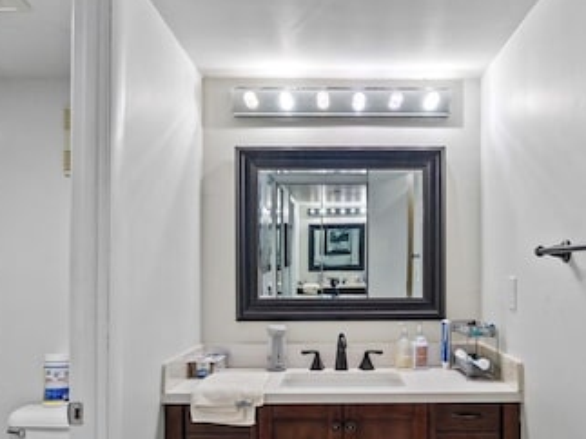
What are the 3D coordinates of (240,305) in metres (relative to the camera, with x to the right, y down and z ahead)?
(-0.24, 0.40, 2.57)

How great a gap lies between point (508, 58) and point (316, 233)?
42.8 inches

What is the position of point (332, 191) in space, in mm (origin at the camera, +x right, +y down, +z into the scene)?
(194, -124, 2631)

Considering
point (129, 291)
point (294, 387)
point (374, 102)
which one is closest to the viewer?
point (129, 291)

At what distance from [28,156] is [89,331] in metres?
0.94

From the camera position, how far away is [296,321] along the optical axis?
101 inches

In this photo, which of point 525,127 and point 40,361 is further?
point 40,361

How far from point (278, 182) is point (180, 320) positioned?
0.81m

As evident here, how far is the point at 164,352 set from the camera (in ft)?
6.60

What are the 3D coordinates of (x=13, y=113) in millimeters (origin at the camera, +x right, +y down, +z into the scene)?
(-1061, -394, 2284)

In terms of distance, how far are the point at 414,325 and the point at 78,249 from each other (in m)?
1.52

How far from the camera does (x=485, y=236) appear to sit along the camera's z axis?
246 cm

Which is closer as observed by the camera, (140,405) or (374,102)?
(140,405)

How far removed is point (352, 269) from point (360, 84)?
0.84 metres

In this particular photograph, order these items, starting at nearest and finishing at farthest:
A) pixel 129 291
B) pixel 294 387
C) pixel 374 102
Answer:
1. pixel 129 291
2. pixel 294 387
3. pixel 374 102

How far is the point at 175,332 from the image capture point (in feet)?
7.07

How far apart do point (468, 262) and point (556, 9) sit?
1.19m

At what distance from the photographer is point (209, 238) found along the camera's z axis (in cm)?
261

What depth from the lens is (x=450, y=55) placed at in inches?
91.8

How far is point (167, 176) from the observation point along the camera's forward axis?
2097 mm

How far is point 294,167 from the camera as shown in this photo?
2642 mm

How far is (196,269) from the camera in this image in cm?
251

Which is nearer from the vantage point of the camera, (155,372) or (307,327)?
(155,372)
